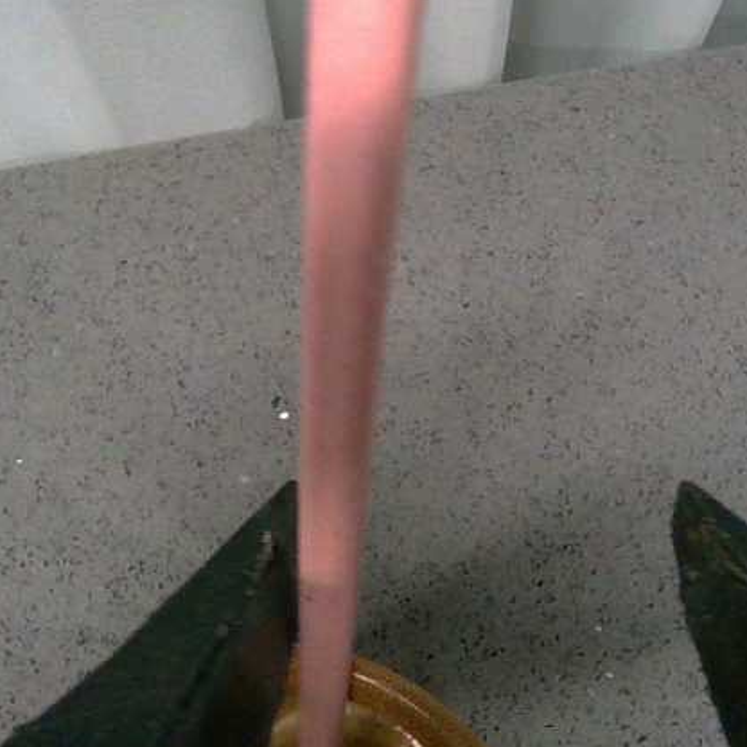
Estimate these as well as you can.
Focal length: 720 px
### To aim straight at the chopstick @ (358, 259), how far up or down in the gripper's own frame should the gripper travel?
Approximately 49 millimeters up.

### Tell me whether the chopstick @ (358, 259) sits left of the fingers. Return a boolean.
true

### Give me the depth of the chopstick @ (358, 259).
52 millimeters.

